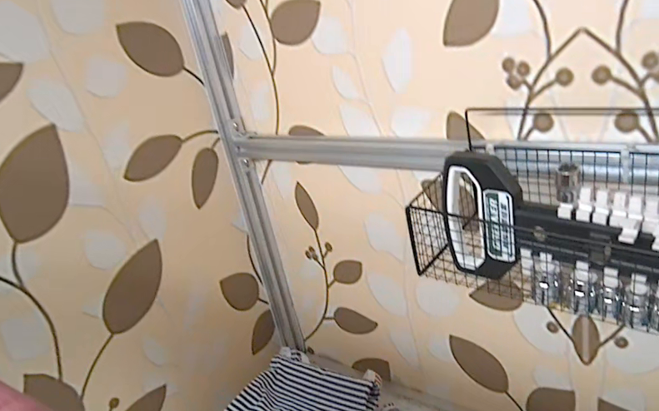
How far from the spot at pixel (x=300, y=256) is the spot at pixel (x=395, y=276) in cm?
21.9 centimeters.
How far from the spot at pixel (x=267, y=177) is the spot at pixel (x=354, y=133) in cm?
23.1 centimeters.
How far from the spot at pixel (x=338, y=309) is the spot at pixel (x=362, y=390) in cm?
17.5 centimeters.
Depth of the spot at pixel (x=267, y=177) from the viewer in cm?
102.2 centimeters.
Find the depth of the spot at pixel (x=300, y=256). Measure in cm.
104.1 centimeters.
